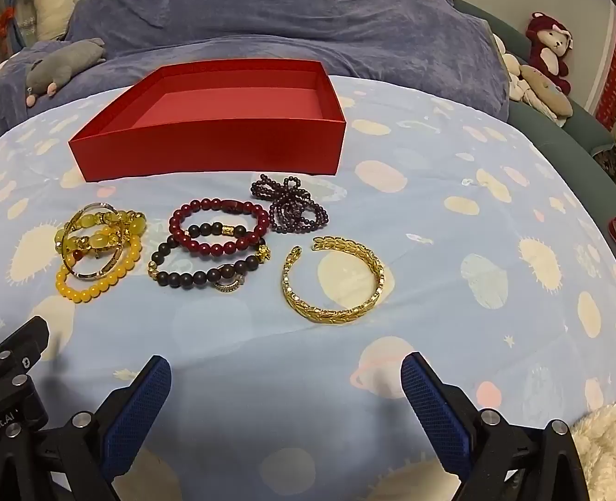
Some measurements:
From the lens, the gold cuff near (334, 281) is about seventeen centimetres away.
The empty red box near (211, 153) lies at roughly twenty-one centimetres from the camera.
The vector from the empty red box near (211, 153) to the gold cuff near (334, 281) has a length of fourteen centimetres.
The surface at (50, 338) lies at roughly twelve centimetres from the camera.
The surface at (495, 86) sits ninety centimetres from the camera.
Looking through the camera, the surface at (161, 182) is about twenty-one centimetres away.
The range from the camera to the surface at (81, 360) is eleven centimetres.
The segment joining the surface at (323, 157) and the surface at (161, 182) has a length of thirteen centimetres.
